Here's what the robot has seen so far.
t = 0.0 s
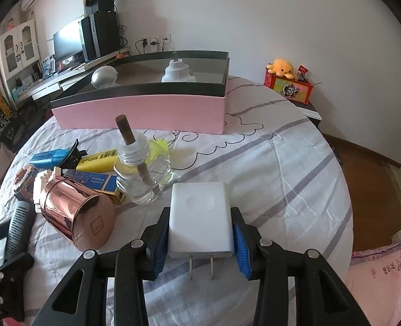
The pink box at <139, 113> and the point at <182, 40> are 1.191 m apart.
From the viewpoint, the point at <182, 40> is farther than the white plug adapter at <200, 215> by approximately 0.900 m.
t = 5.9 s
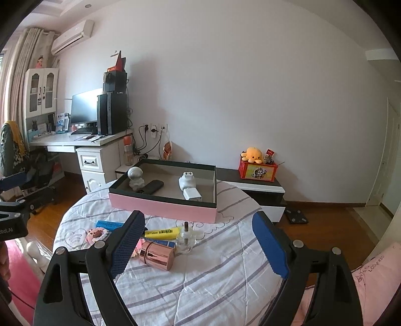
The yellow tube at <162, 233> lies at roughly 0.302 m from the camera.
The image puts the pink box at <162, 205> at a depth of 0.353 m.
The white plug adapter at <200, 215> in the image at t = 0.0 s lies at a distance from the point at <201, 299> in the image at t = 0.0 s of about 0.054 m.
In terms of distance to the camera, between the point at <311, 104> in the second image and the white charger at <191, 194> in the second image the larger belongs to the point at <311, 104> in the second image.
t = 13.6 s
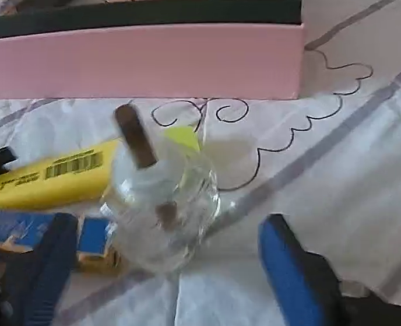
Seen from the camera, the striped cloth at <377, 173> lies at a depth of 0.152 m.
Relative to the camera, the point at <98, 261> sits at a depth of 0.128 m.
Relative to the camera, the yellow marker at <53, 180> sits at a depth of 0.151 m.
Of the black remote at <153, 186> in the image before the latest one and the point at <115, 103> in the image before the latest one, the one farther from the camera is the point at <115, 103> in the image before the latest one.
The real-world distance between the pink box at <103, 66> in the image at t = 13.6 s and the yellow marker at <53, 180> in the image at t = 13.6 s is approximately 0.068 m.
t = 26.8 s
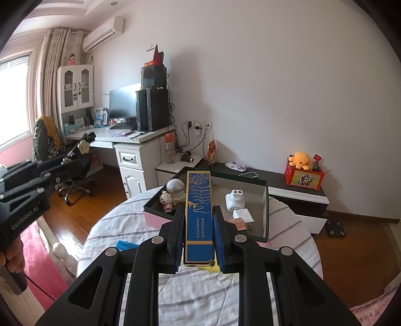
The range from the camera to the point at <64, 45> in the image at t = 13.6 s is 0.172 m.
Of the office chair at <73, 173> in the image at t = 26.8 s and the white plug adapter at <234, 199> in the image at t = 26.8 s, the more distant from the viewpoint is the white plug adapter.
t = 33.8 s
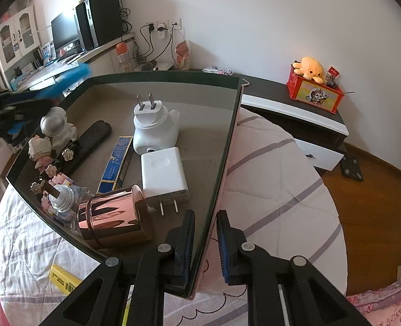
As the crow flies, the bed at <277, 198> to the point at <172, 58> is 1.209 m.
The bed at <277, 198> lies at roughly 0.156 m from the camera.
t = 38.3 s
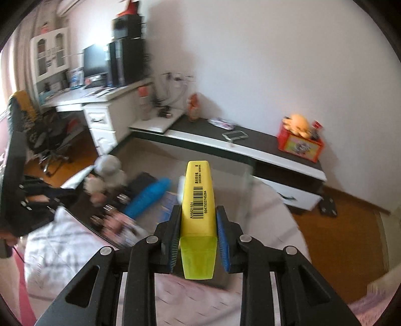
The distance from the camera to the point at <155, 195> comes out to 0.256 m.
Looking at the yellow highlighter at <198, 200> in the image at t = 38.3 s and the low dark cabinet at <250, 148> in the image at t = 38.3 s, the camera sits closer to the yellow highlighter.
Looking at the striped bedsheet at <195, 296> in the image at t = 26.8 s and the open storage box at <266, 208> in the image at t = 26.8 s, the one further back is the open storage box.
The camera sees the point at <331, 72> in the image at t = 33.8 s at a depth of 0.742 m.
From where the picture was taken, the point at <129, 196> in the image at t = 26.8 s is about 1.370 m away.
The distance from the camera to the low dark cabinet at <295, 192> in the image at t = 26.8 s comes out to 1.010 m.
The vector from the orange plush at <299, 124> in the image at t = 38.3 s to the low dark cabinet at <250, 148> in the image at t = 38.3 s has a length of 0.378 m.
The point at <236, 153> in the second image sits 1.458 m from the camera.
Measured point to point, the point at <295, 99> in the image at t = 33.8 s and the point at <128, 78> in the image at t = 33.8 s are 0.935 m apart.
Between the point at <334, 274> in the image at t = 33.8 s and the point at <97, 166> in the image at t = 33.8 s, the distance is 0.292 m.
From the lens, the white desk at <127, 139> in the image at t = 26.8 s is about 1.075 m away.
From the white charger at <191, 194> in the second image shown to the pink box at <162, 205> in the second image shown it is 0.100 m.
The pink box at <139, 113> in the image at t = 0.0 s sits 0.180 m from the camera.
